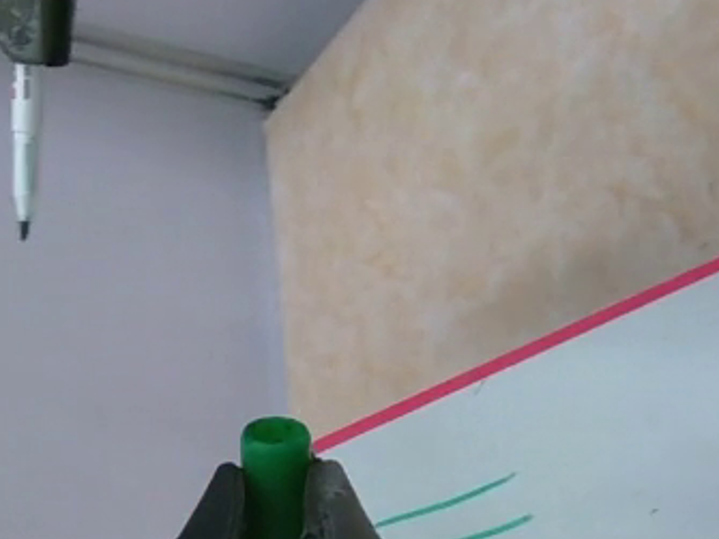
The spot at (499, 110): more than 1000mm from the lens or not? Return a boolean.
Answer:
False
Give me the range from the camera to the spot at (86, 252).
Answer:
818mm
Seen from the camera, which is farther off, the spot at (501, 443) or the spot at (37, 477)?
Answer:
The spot at (37, 477)
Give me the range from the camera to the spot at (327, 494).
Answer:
120mm
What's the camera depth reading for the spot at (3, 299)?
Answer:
759mm
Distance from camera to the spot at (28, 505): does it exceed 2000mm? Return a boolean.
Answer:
False
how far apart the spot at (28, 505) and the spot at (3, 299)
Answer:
175mm
